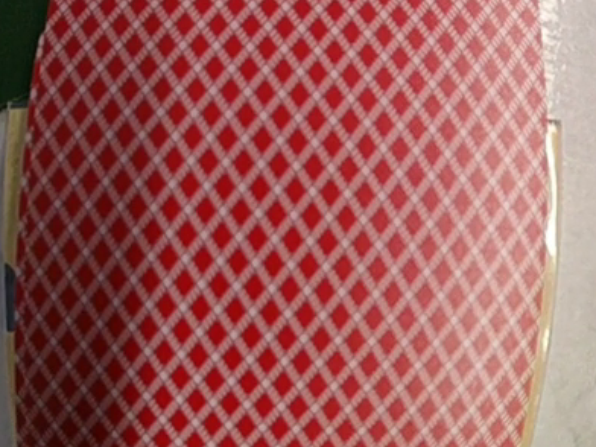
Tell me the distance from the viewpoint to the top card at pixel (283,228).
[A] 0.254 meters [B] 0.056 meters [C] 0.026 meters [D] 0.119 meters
B

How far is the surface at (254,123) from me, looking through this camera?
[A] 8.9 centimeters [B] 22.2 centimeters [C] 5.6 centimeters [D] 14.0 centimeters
C

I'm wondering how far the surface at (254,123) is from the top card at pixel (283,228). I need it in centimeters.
1.2 centimeters

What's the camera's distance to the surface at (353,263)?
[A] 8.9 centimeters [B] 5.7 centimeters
B

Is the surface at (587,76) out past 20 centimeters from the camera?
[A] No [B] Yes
A

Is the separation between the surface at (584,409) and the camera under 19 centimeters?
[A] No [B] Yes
B

